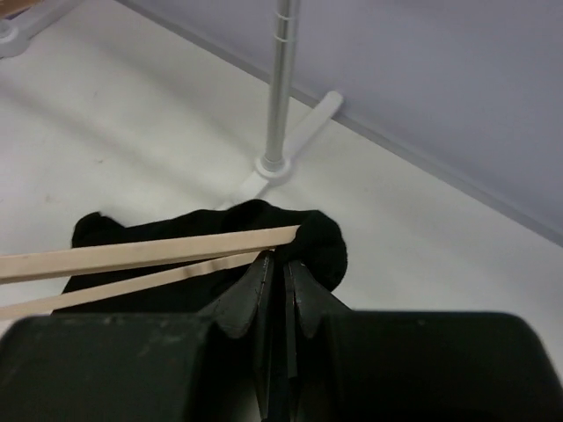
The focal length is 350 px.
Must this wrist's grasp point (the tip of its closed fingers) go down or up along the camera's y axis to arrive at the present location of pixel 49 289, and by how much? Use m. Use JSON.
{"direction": "down", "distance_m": 0.083}

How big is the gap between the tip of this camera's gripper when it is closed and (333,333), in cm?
10.9

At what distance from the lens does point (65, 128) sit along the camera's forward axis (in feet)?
1.78

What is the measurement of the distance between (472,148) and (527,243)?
17.8cm

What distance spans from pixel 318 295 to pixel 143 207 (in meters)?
0.46

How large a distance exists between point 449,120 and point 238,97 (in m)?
0.34

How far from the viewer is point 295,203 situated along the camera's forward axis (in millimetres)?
536

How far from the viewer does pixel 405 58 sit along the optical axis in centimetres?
48.4

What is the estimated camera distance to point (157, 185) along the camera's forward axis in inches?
20.56

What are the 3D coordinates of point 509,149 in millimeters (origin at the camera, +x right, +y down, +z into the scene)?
(342, -88, 507)

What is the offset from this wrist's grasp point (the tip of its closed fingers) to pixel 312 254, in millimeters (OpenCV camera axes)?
(16, 1, 18)

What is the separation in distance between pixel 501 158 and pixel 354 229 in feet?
0.82

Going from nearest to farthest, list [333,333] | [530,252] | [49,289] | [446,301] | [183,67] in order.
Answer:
[333,333] < [49,289] < [446,301] < [530,252] < [183,67]

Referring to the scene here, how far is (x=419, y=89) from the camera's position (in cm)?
51.1

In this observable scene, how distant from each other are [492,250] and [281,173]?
0.35 meters

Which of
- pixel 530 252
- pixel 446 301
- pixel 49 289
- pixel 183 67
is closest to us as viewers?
pixel 49 289

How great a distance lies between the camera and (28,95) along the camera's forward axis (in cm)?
56.0

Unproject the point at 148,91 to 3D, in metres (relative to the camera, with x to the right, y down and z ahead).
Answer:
(-0.223, -0.201, 0.589)

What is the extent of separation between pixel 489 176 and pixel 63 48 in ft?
2.50

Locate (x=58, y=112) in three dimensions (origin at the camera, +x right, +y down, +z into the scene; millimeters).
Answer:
(-355, -156, 554)

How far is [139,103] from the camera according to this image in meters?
0.58

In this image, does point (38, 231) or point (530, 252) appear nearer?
point (38, 231)

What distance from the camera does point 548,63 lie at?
1.295 feet

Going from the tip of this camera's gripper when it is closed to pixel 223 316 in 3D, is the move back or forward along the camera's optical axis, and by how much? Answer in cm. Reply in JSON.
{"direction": "back", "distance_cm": 7.1}

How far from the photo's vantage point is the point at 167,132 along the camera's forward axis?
0.56 metres

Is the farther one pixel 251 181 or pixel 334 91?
pixel 334 91
